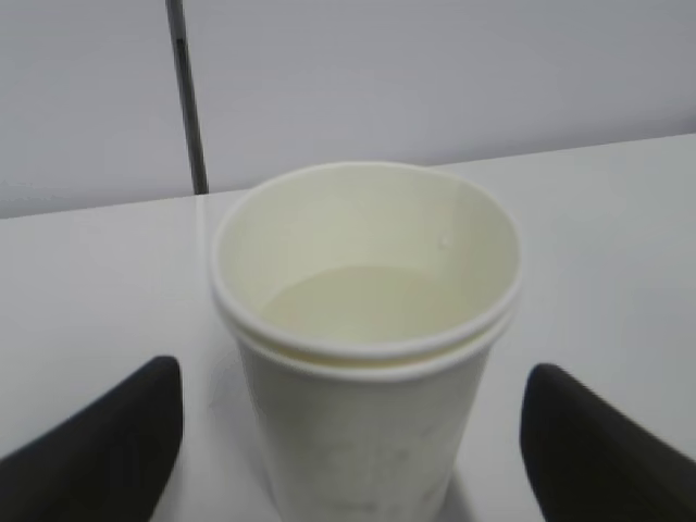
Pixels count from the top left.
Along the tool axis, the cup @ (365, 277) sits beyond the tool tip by 4.9 centimetres.
